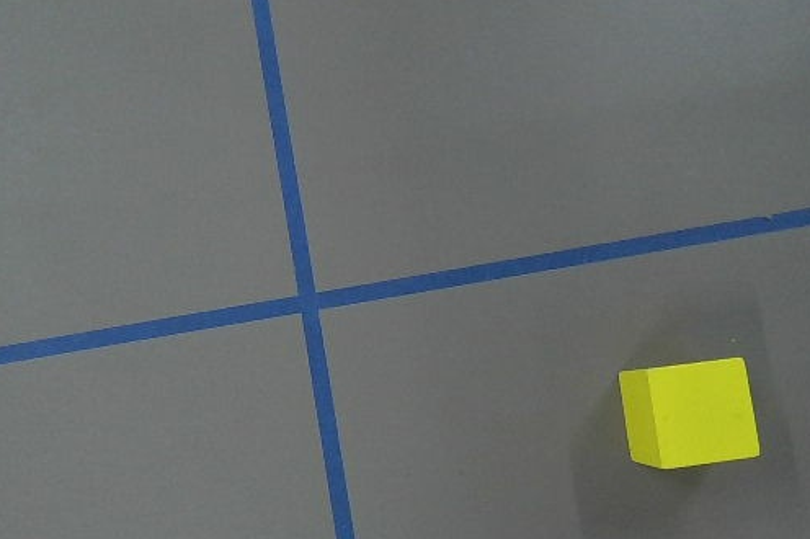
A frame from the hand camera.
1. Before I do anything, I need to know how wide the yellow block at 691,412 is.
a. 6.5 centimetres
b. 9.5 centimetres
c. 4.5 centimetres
a
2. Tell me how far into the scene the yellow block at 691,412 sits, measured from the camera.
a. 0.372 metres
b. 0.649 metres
a
